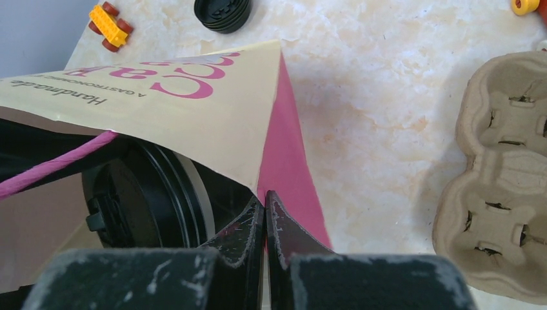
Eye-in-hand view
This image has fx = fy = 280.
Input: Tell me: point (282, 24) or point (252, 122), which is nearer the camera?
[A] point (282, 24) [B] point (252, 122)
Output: B
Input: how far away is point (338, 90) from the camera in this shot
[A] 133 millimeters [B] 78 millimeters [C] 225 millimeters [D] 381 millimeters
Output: D
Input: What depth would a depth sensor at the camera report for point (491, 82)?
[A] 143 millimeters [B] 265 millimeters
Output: B
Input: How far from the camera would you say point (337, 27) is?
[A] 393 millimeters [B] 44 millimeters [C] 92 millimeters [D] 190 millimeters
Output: A
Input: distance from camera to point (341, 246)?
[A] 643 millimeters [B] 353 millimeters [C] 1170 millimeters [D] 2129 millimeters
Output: B
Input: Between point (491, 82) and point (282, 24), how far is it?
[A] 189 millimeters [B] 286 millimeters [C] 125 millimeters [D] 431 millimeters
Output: B
